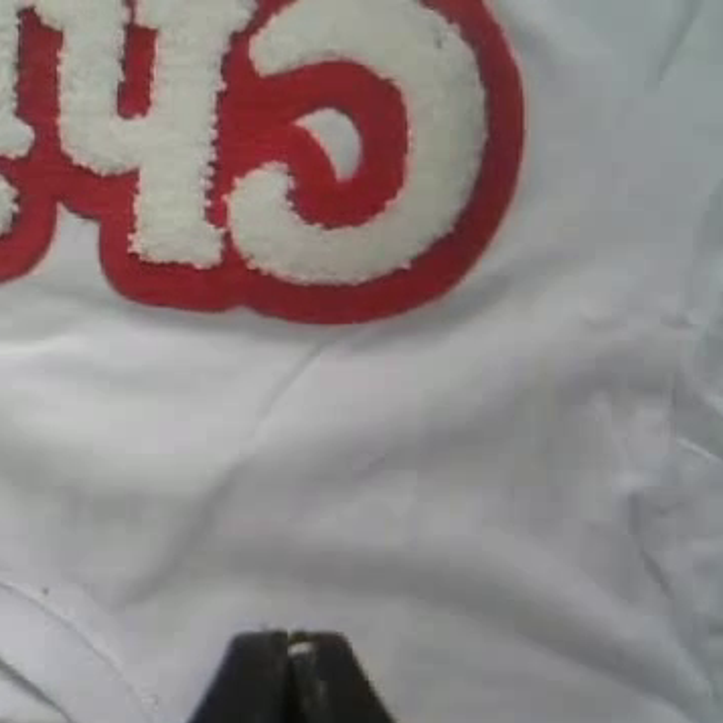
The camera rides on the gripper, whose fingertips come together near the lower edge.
Input: Would the gripper still be short of the collar at x=5, y=628 after advancing 21 cm in the direction it points? True or false?
Output: false
Input: how far sideways is the collar at x=5, y=628 from the tool tip
No need to be exact. Tell me briefly.
Output: 8 cm left to line up with the collar at x=5, y=628.
